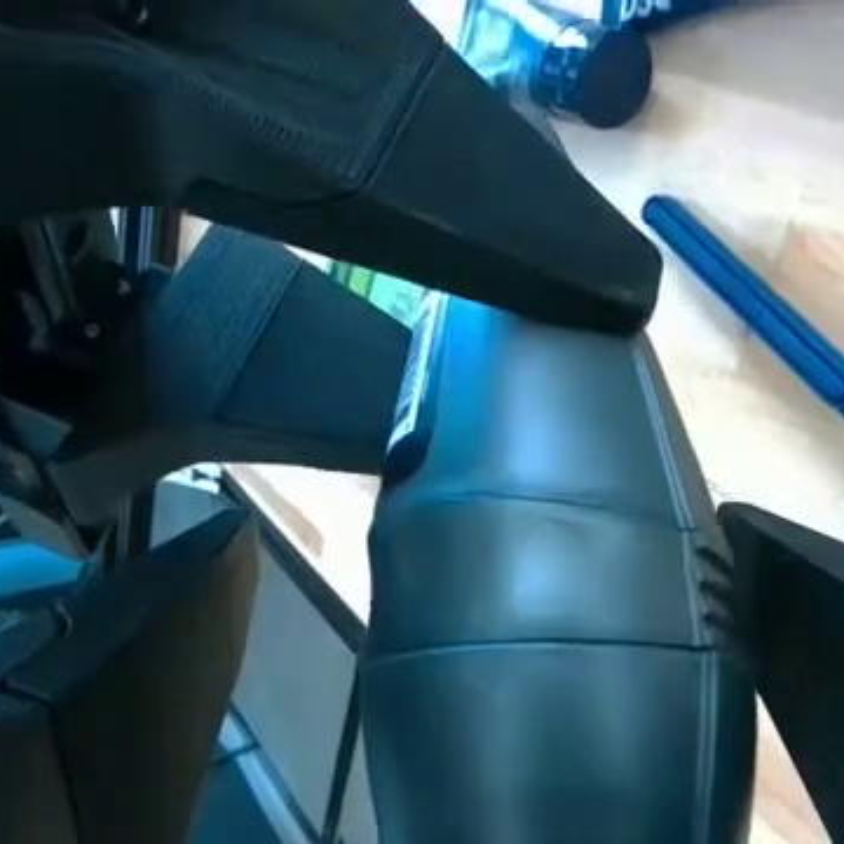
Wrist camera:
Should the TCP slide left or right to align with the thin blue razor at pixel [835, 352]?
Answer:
Right.
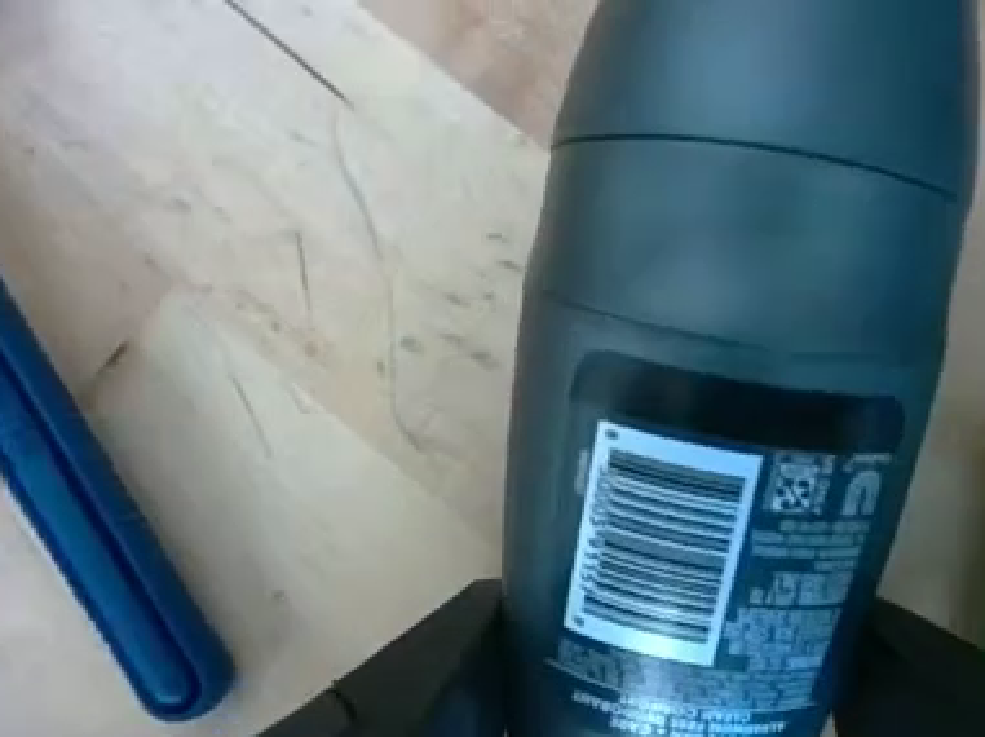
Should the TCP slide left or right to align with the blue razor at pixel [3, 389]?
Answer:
Left.
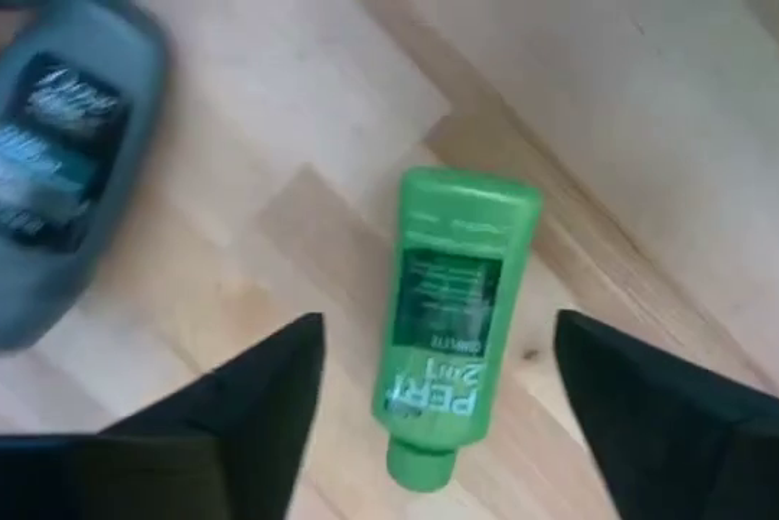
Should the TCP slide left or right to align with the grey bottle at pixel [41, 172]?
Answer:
Left.
